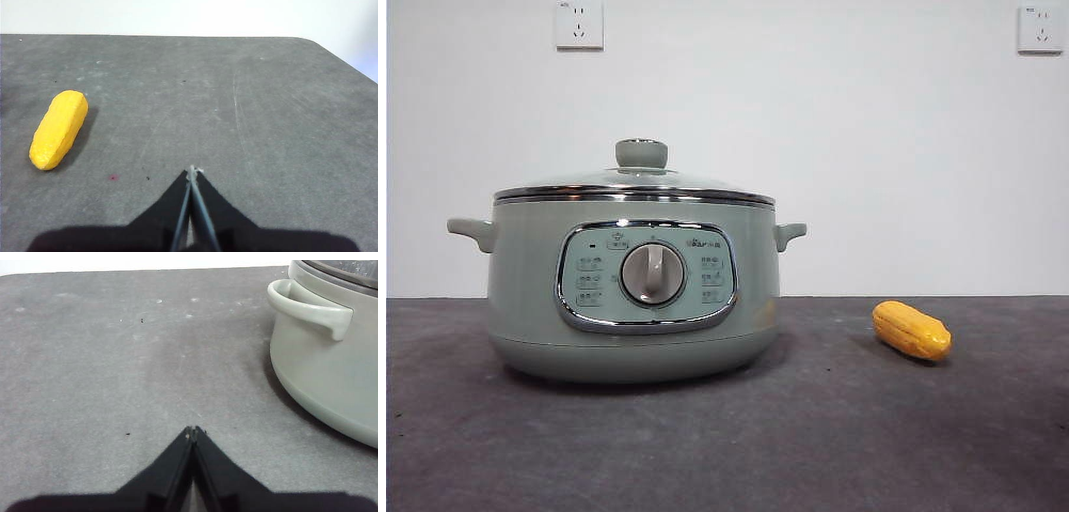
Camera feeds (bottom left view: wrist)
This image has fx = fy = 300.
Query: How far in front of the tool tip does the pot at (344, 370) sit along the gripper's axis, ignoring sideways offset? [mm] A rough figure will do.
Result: About 108 millimetres
